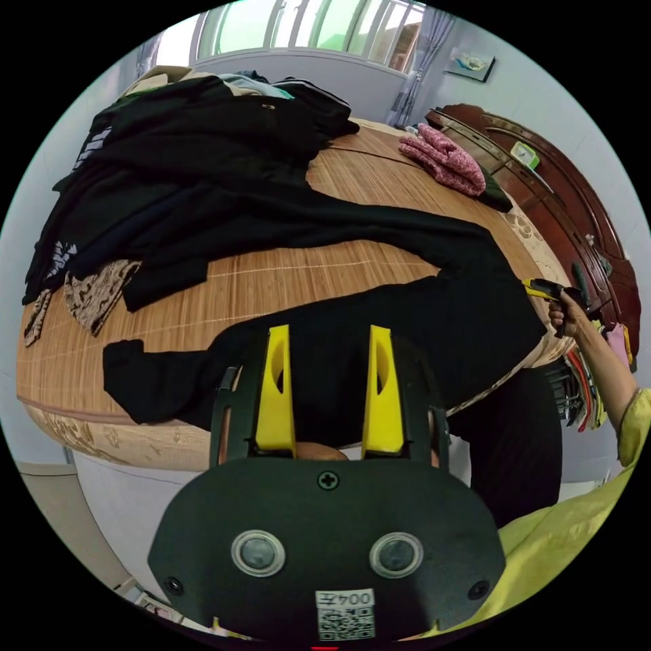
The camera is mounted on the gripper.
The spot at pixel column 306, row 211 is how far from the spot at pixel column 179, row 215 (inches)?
7.7
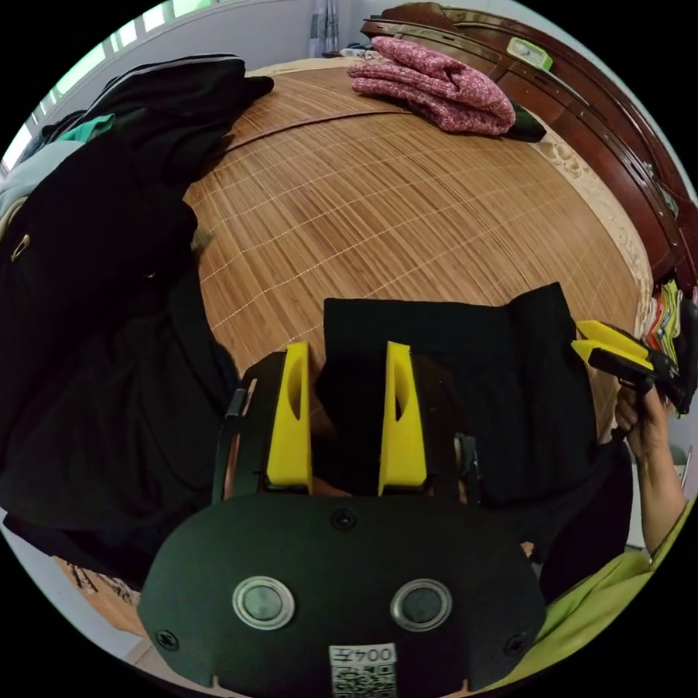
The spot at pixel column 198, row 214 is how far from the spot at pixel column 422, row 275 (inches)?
10.8
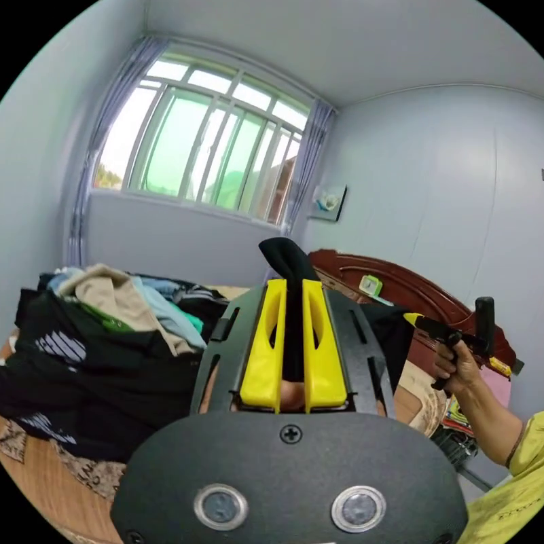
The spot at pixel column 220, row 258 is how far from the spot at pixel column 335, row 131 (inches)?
94.6
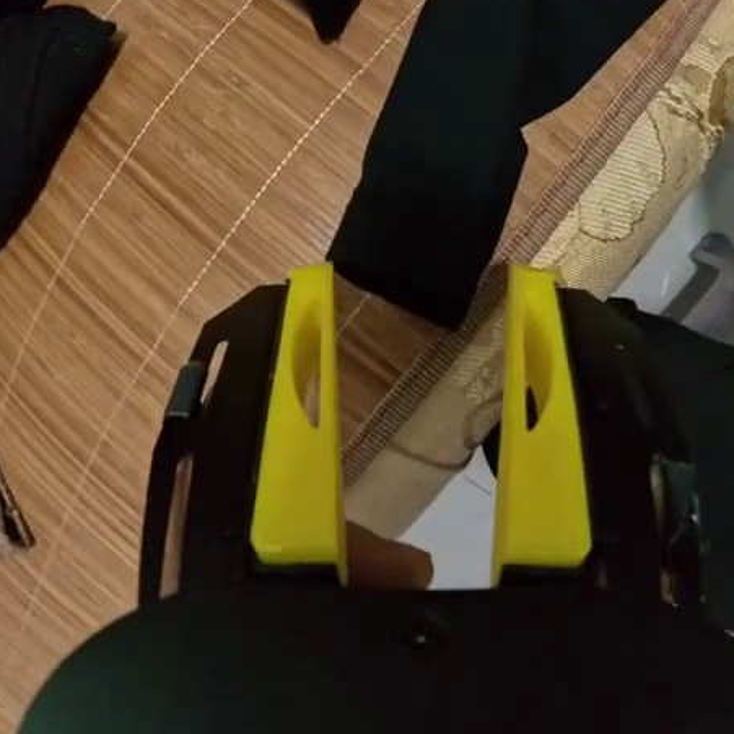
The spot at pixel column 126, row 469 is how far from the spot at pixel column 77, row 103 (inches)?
7.4
